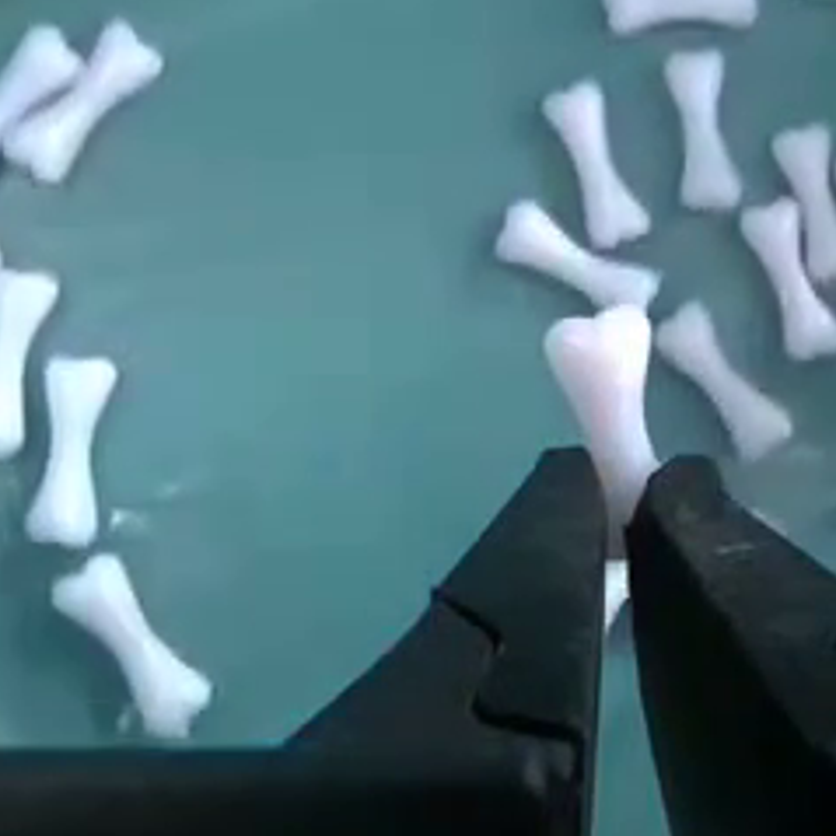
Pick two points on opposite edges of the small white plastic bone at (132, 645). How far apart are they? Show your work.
True size ≈ 2.5 cm
Edges: (78, 571), (190, 724)
Apparent size = √((190 - 78)² + (724 - 571)²) = 190 px
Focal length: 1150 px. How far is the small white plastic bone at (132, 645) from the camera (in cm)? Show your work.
Depth = focal length · true size / apparent size = 1150 · 2.5 / 190 = 15.1 cm
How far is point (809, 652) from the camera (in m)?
0.068
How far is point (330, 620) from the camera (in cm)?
15.6
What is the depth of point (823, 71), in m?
0.181
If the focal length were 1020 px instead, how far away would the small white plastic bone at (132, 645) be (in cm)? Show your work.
Depth = focal length · true size / apparent size = 1020 · 2.5 / 190 = 13.4 cm
